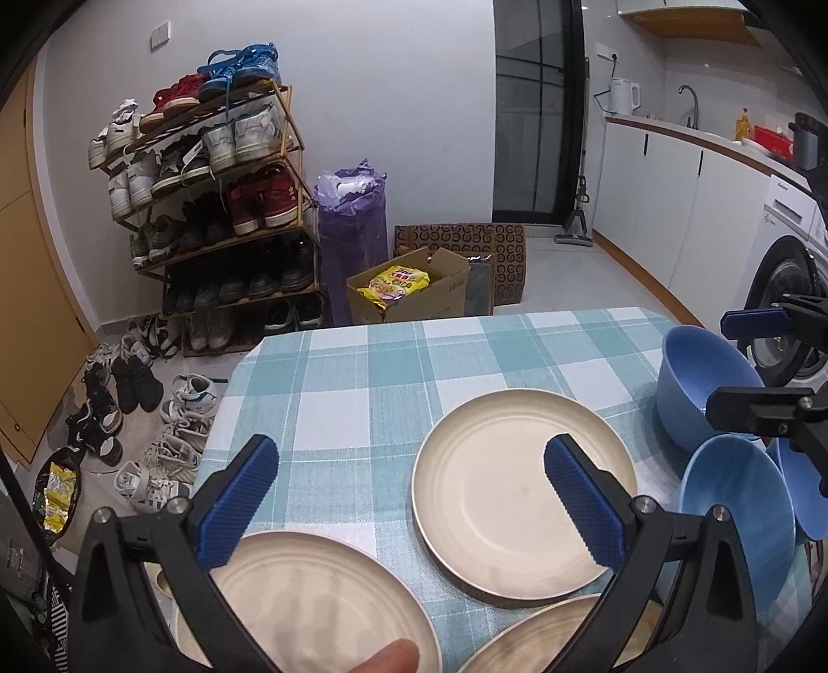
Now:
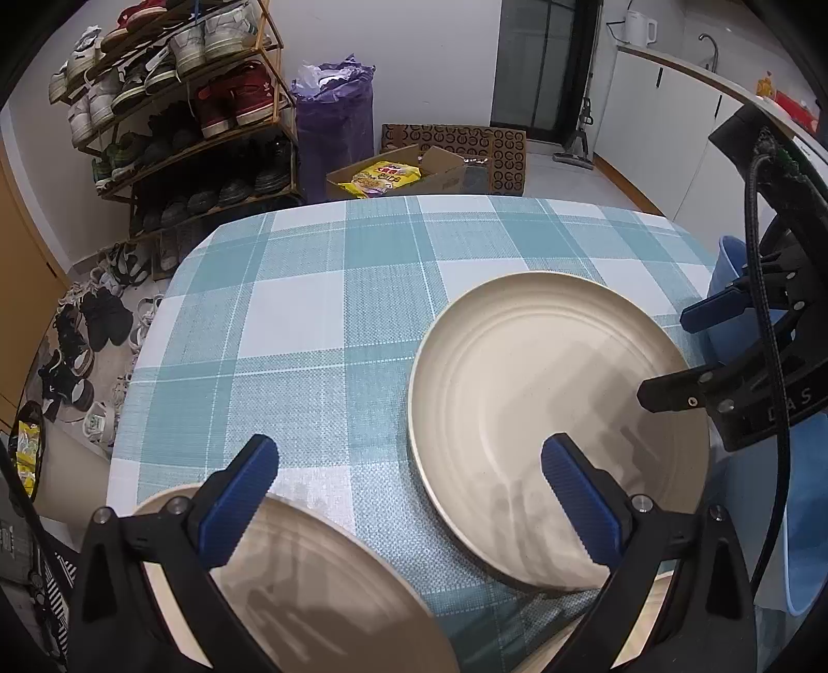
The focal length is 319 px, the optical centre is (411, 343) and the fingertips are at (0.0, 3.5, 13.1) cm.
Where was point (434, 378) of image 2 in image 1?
[431, 465]
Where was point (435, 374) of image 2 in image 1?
[432, 463]
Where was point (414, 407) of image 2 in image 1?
[416, 486]
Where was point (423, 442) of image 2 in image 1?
[421, 507]
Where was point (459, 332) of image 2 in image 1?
[450, 433]
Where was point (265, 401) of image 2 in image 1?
[315, 481]
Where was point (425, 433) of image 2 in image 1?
[423, 502]
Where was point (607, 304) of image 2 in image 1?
[565, 408]
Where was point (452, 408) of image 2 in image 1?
[442, 486]
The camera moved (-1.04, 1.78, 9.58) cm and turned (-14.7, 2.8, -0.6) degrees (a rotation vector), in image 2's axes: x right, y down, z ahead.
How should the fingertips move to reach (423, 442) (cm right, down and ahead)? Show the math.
Match in image 1: (421, 507)
Lens distortion: too large to triangulate
Depth by eye ≈ 14.7 cm
Right of the camera ≈ 0.6 cm
Down from the camera ≈ 4.8 cm
Offset = (right, down, depth) − fingertips = (0.6, 4.8, 14.7) − (0.0, 3.5, 13.1) = (0.6, 1.3, 1.6) cm
Between the fingers? maybe
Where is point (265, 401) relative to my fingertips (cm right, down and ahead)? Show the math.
Match in image 1: (315, 481)
Lens distortion: significant, but it mostly cancels in the depth
Without the rotation = (315, 481) rotated by (14.7, -2.8, 0.6) degrees = (304, 392)
Parallax in x = 304 − 265 = 39 px
Pixels from centre = 304 − 411 = -107 px
Depth = (focal length × move right − pixels from centre × move ahead) / parallax = (319 × (-1.04) − (-107) × 9.58) / 39 = (-331.76 − (-1025.06)) / 39 = 693.3 / 39 = 17.8 cm
Right of the camera ≈ -8.9 cm
Down from the camera ≈ 3.6 cm
Offset = (right, down, depth) − fingertips = (-8.9, 3.6, 17.8) − (0.0, 3.5, 13.1) = (-8.9, 0.1, 4.7) cm
Between the fingers? no
